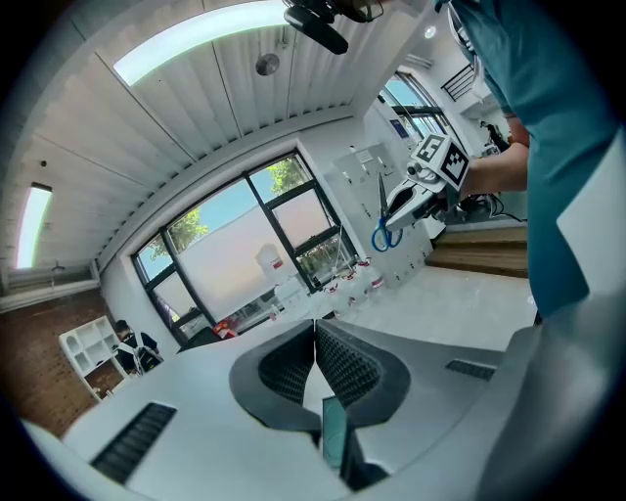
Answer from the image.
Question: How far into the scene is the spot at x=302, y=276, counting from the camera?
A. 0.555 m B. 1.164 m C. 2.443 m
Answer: C

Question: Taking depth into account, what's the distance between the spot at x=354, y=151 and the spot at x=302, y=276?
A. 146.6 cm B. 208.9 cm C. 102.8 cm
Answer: B

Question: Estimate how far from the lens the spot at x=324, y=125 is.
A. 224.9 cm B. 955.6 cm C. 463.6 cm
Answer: A

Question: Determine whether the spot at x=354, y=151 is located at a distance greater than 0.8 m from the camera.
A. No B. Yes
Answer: B

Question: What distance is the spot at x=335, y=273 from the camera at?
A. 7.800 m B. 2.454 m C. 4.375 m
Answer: B

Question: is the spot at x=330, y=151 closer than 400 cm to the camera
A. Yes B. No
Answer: A

